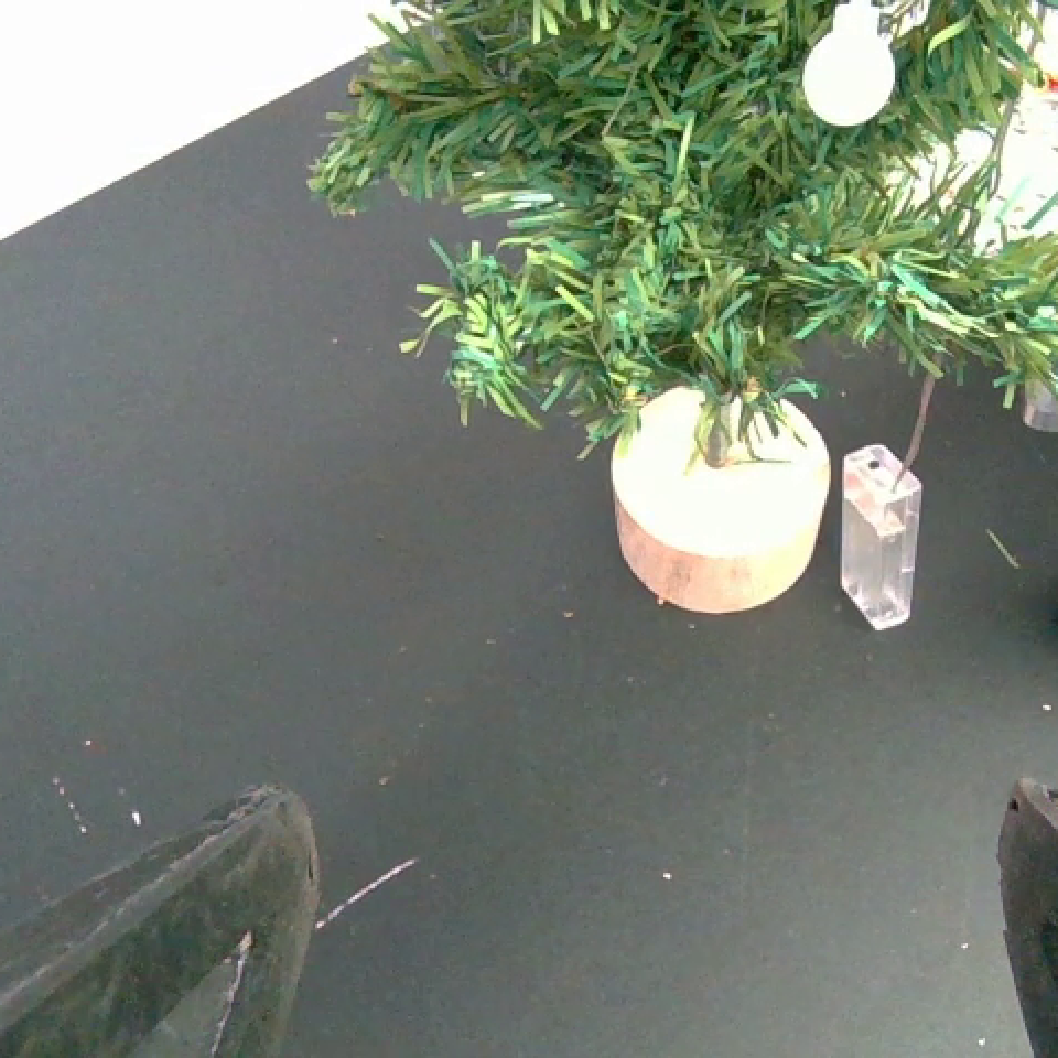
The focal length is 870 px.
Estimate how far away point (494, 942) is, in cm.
32.0
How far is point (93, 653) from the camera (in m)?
0.385
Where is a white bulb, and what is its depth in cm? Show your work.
Location: (847, 76)
Edge pixels: (807, 63), (893, 63)
Apparent span = 893 - 807 = 86 px
Actual span: about 1.4 cm
Depth = focal length * actual span / apparent span = 870 * 1.4 / 86 = 14.2 cm
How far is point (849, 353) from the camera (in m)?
0.471
